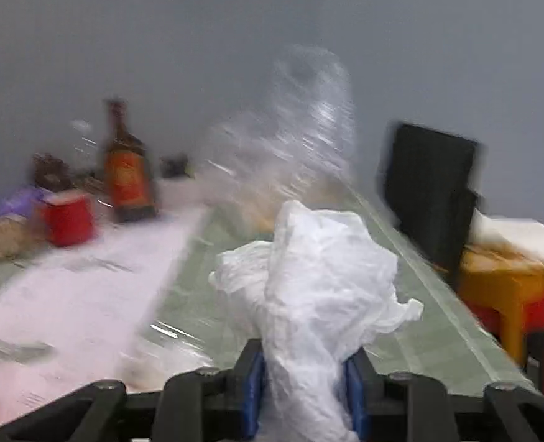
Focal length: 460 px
- Say how much deeper the spot at 515,87 sits than the spot at 163,307.
A. 98.0 centimetres
B. 52.5 centimetres
- B
- What is the distance between the spot at 145,327 and the spot at 169,357, measured point to point?
A. 29.2 centimetres
B. 47.1 centimetres
C. 18.1 centimetres
D. 11.2 centimetres
- C
- Quick one: depth of the spot at 540,211?
A. 111.0 centimetres
B. 73.7 centimetres
- A
- How far does the camera sit from the spot at 169,357?
A. 114.9 centimetres
B. 57.7 centimetres
C. 28.9 centimetres
- C
- What distance is the spot at 145,327 from the camera at?
A. 13.2 centimetres
B. 45.7 centimetres
C. 7.1 centimetres
D. 24.6 centimetres
- B
- camera to the spot at 171,156 distance pls
A. 185.1 centimetres
B. 104.7 centimetres
- B
